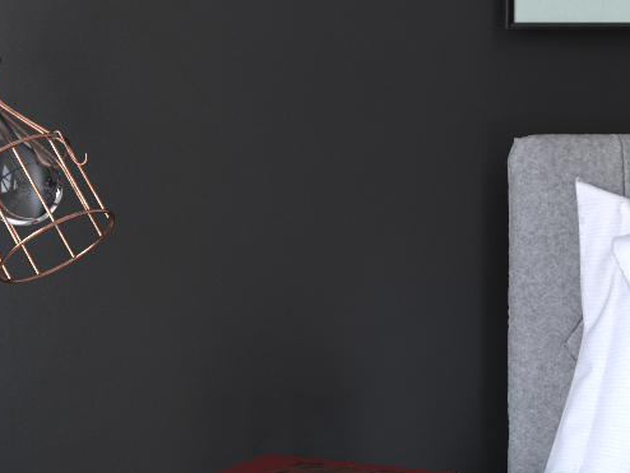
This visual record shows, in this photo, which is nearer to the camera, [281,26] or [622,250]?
[622,250]

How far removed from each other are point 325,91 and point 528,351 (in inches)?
26.2

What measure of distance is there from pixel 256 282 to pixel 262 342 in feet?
0.41

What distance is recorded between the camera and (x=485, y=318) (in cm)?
238

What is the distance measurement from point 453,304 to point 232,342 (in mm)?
465

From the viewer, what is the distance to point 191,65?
2333 millimetres

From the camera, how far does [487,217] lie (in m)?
2.39

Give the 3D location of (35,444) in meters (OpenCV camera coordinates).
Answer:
(-0.58, 0.43, 2.30)

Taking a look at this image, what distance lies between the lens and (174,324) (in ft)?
7.63

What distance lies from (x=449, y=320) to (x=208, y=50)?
750 mm

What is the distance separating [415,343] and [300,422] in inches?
11.4

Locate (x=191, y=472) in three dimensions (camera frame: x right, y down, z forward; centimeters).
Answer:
(-26, 49, 233)

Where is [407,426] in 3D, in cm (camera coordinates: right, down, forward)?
(19, 40, 237)

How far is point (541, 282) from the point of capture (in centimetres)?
224

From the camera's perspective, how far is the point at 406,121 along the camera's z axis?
237 cm

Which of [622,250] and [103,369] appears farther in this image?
[103,369]

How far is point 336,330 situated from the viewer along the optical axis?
2356 millimetres

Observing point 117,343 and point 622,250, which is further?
point 117,343

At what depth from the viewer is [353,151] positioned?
7.75 ft

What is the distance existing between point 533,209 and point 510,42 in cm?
38

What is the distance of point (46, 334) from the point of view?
2.30 m
